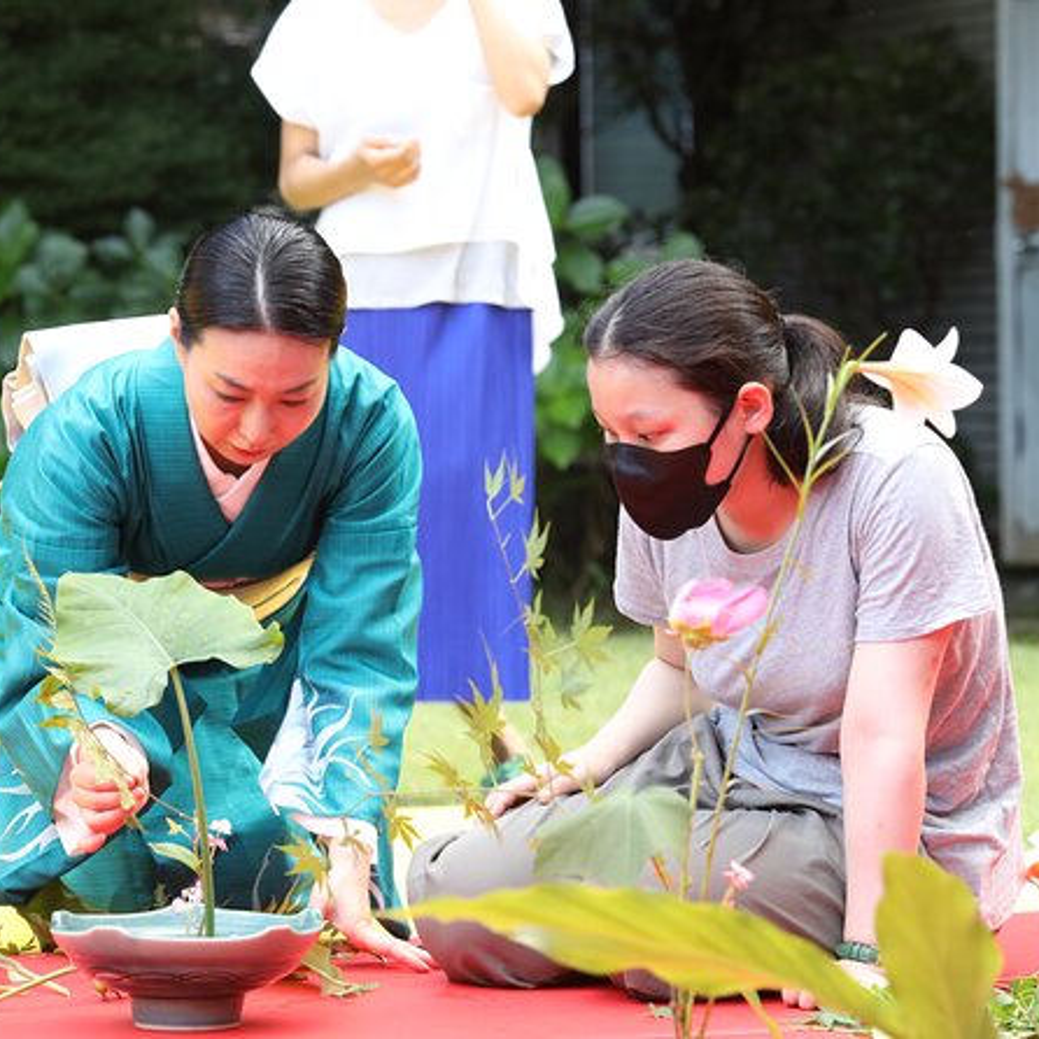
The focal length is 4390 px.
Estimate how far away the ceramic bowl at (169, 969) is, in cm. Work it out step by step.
Edge pixels: (50, 931), (321, 931)
Actual size ≈ 25.3 cm
Size in pixels = 321 - 50 = 271 px
Distance from the camera = focal length * actual size / size in pixels = 4390 * 25.3 / 271 = 409.8 cm
